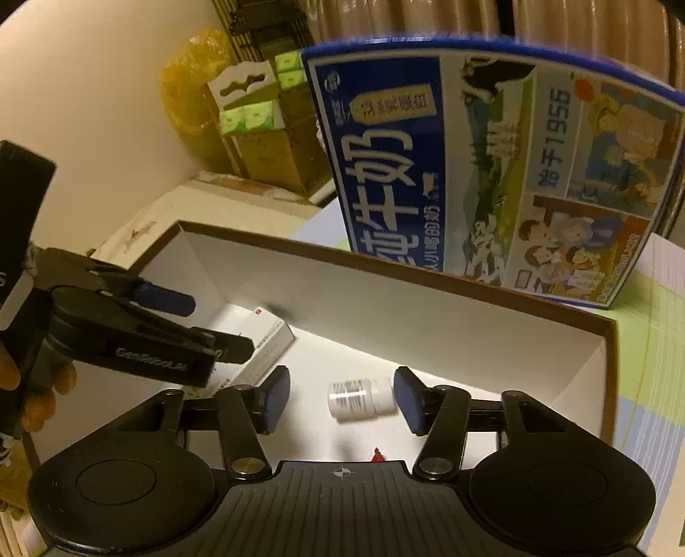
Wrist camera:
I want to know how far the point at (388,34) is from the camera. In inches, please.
41.9 inches

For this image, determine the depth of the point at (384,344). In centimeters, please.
24.3 centimeters

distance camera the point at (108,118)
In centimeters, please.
93.0 centimeters

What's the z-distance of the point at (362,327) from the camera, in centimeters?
24.1 centimeters

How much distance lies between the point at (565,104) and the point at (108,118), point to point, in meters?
1.519 meters

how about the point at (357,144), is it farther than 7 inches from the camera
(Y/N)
Y

